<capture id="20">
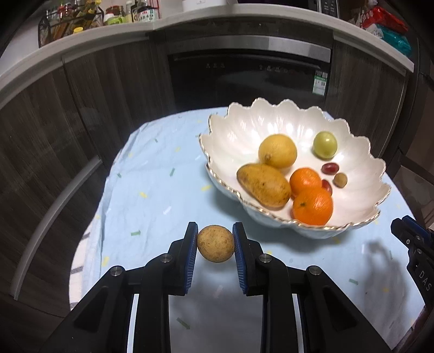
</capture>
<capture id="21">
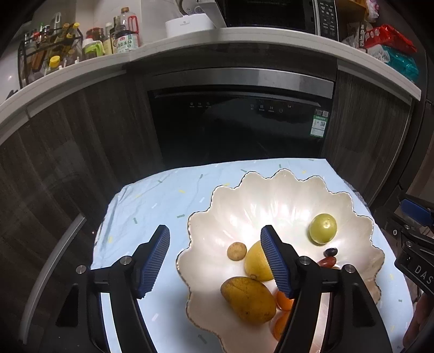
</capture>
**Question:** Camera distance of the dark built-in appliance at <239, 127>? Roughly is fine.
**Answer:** about 49 cm

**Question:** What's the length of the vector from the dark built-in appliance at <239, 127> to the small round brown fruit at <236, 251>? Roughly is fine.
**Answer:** about 38 cm

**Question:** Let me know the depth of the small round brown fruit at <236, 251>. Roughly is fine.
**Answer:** about 22 cm

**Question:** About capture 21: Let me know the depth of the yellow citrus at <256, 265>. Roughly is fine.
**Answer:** about 17 cm

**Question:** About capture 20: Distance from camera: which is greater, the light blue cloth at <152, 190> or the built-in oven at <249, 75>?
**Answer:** the built-in oven

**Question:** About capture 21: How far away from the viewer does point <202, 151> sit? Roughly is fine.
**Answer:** about 59 cm

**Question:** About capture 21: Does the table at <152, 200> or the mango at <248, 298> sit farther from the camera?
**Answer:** the table

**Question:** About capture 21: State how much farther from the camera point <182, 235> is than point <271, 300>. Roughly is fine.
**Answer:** about 11 cm

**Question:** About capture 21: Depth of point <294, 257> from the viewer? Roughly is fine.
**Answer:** about 8 cm

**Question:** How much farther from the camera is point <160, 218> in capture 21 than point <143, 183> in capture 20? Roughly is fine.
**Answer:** 5 cm

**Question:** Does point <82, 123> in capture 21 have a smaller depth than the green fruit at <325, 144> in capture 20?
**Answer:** no

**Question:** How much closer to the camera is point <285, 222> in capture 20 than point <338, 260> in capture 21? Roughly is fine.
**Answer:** 6 cm

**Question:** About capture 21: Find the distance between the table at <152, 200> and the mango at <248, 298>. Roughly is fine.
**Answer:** about 25 cm

